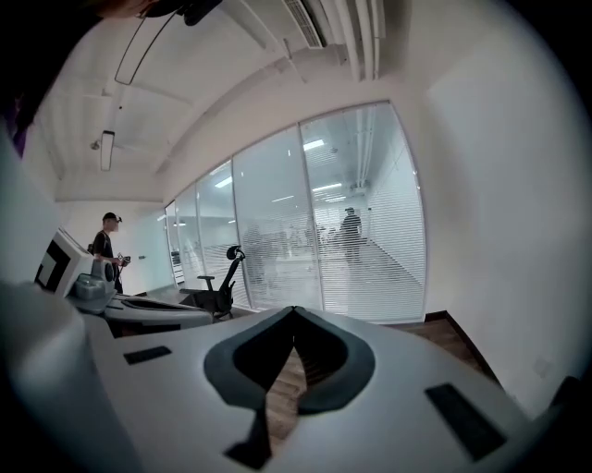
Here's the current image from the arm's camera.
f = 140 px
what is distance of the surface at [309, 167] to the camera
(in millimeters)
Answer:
1431 mm
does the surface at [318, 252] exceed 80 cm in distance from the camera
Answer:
Yep
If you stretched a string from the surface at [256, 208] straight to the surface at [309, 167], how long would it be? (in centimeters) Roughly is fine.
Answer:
82 cm
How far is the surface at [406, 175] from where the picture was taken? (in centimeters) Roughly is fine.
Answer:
106 cm
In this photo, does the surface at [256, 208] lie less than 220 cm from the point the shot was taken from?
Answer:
Yep
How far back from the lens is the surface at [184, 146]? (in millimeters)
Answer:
2345 mm
